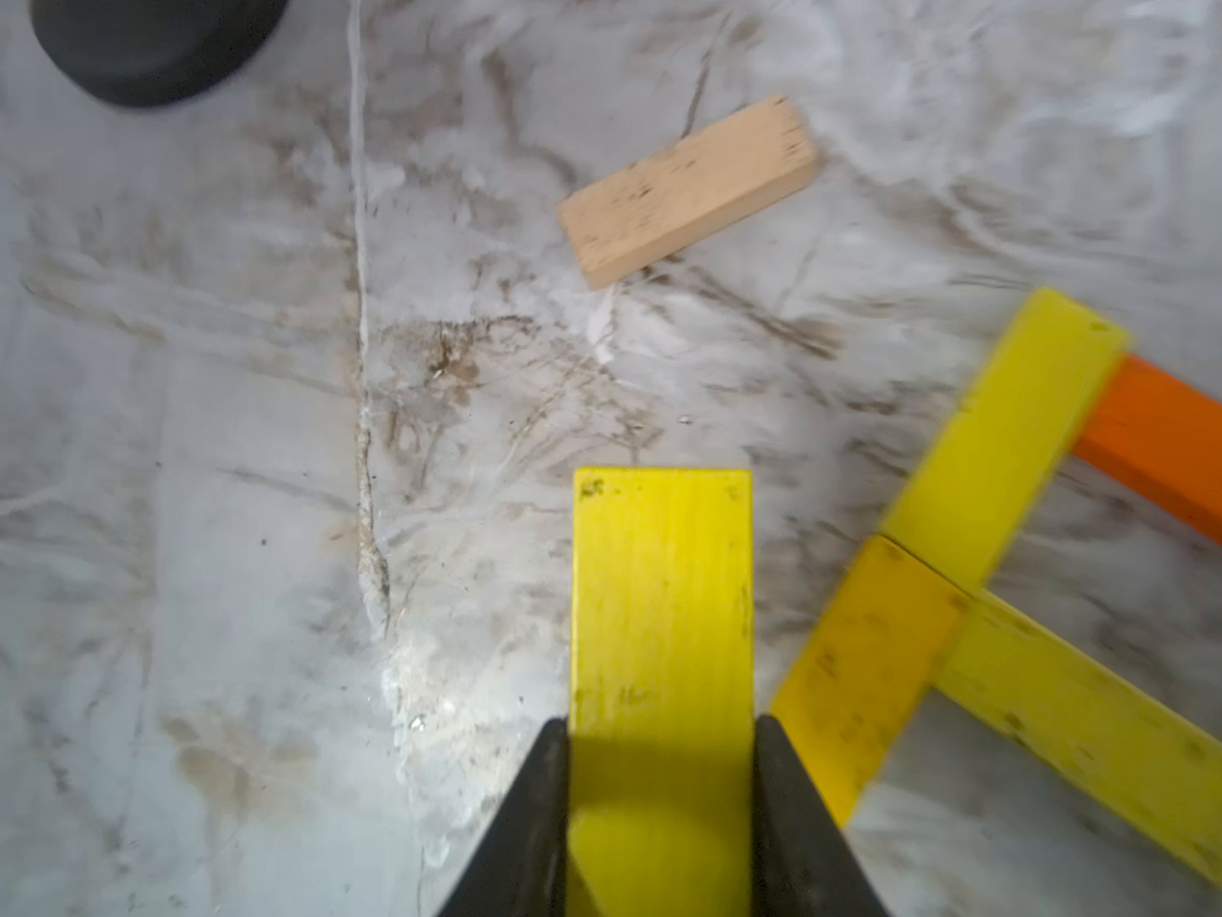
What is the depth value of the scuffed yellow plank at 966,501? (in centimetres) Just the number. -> 16.3
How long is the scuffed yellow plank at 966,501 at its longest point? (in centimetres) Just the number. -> 8.8
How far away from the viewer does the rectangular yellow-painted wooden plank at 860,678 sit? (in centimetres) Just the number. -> 15.7
